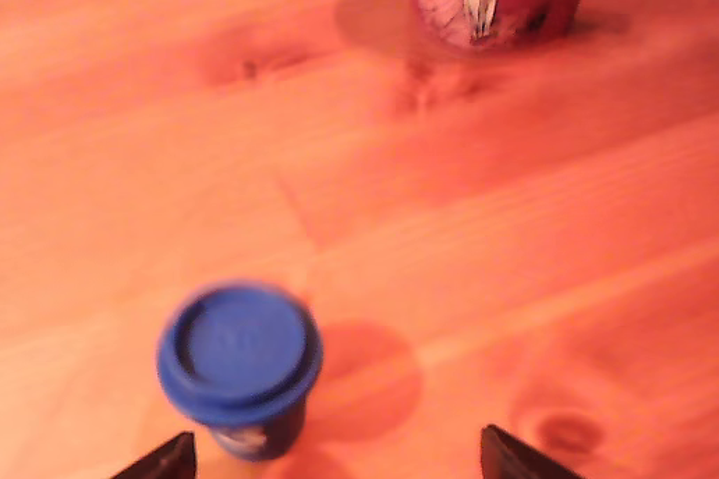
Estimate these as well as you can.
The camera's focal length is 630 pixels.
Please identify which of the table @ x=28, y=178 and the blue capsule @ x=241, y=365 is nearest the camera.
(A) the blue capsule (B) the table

(A)

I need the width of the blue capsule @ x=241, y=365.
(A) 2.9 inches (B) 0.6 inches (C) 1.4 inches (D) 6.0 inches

(C)

